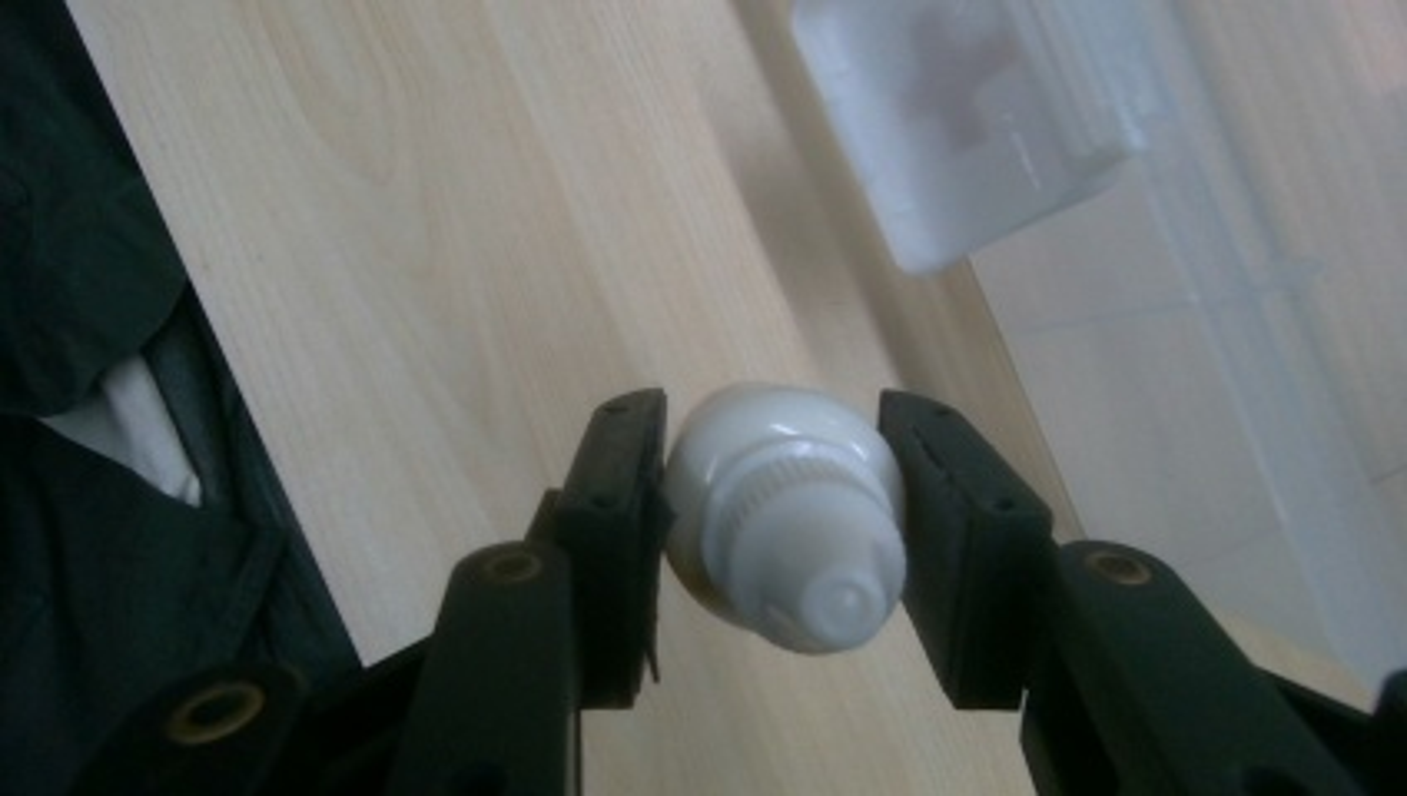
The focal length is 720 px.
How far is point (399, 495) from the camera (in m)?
0.214
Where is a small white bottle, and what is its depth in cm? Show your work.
Location: (784, 485)
Edges: (678, 519), (897, 519)
Apparent span = 897 - 678 = 219 px
Actual span ~ 2.6 cm
Distance from the camera = focal length * actual span / apparent span = 720 * 2.6 / 219 = 8.5 cm
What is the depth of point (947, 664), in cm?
7.8
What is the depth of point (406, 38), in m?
0.209
